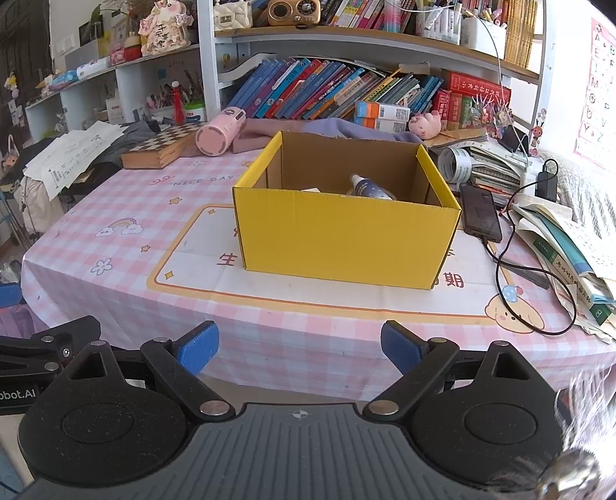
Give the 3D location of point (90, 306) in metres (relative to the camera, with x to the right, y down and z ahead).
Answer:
(-0.347, 0.083, 0.382)

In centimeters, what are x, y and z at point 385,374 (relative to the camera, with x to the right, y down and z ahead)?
(10.3, 14.0, 31.2)

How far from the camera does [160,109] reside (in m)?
0.890

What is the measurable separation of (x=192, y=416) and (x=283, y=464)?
2.5 centimetres

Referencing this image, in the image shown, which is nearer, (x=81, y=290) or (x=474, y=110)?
(x=81, y=290)

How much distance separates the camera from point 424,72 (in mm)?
676

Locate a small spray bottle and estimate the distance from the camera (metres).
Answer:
[367, 188], 0.387 metres

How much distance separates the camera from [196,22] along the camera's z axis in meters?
0.615

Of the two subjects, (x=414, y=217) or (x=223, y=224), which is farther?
(x=223, y=224)

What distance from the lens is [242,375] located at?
382mm

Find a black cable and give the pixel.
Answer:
(512, 285)

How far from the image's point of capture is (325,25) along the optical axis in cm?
59.1

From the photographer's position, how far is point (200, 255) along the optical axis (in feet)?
1.278

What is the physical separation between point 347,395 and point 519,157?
0.651 metres

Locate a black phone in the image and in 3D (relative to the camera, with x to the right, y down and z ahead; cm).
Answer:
(481, 215), at (33.6, -7.5, 44.9)

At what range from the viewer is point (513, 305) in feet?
1.016

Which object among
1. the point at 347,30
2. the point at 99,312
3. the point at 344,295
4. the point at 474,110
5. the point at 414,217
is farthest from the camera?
the point at 474,110

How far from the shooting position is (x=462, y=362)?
76mm

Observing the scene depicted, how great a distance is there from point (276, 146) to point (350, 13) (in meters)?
0.539

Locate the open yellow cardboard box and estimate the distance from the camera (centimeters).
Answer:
(345,239), 30.7 centimeters

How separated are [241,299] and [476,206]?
45.5 centimetres
